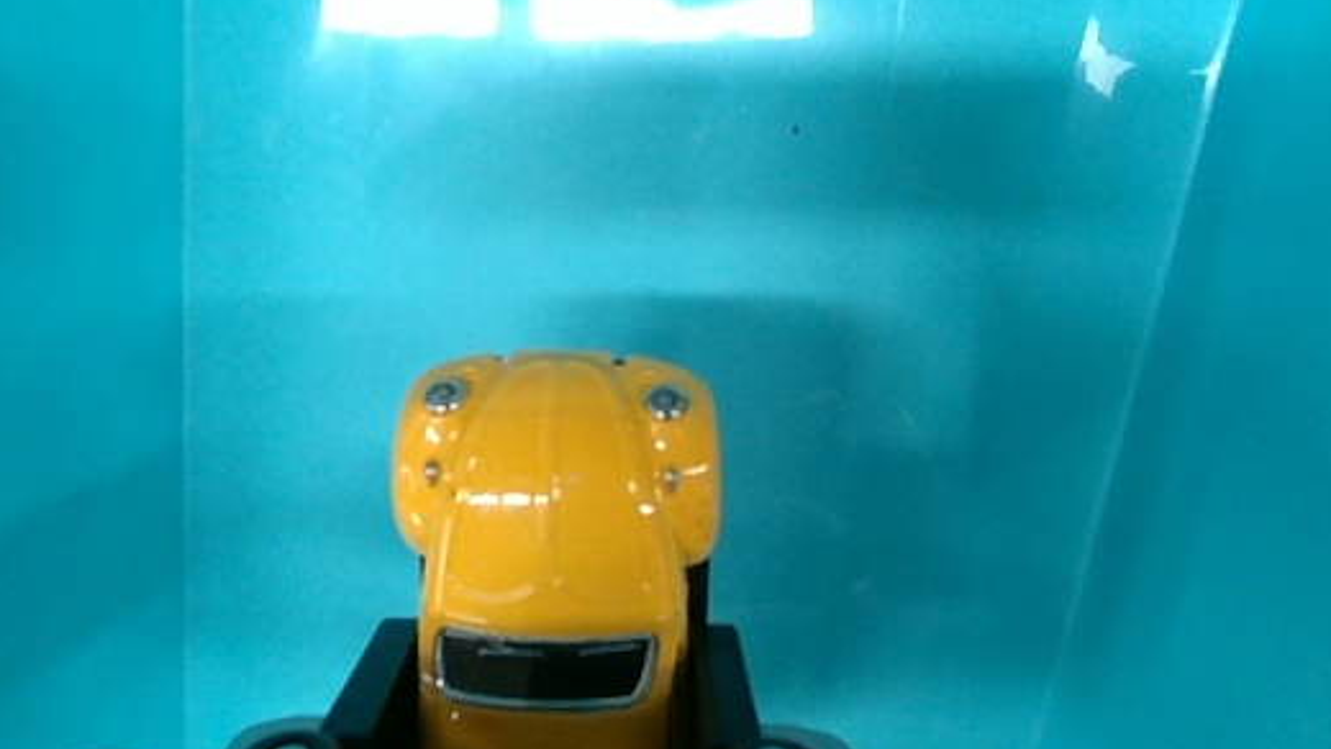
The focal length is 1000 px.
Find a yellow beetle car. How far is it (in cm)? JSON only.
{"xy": [555, 475], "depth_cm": 13.5}
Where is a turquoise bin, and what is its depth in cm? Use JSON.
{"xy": [937, 83], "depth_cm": 20.6}
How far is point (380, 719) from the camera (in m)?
0.133
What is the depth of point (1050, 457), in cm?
21.9
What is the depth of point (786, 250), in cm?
21.7
